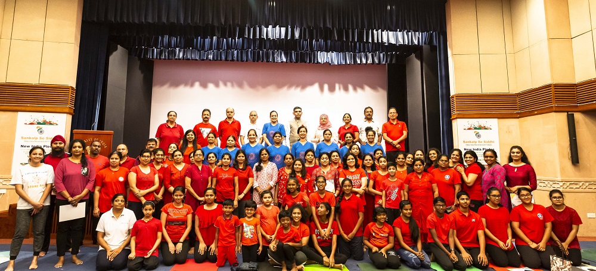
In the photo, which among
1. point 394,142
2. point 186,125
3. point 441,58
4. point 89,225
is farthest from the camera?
point 186,125

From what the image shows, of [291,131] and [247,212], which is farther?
[291,131]

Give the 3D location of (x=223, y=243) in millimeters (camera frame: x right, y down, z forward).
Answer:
(-893, 1302, 4051)

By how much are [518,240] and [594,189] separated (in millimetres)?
2940

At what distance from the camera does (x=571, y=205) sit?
19.2ft

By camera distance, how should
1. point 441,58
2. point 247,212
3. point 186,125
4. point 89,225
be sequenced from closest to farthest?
point 247,212, point 89,225, point 441,58, point 186,125

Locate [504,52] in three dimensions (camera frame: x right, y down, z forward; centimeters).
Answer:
(432, -174, 703)

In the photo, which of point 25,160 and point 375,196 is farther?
point 25,160

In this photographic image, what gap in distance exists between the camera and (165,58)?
28.6ft

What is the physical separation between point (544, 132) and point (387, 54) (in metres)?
4.11

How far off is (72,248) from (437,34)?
7695 millimetres

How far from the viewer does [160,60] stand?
930 cm

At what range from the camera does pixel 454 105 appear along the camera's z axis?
7.05 metres

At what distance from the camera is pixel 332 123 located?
9445mm

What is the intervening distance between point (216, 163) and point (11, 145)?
168 inches

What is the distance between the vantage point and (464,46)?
711 centimetres

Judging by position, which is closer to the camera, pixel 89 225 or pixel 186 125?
pixel 89 225

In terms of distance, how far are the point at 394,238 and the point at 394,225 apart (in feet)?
0.51

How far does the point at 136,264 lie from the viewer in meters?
3.75

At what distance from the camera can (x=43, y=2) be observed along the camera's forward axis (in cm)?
670

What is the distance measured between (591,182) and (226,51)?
8.12 meters

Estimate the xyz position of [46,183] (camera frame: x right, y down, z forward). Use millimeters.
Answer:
(-2897, 552, 3871)

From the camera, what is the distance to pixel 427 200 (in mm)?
4473
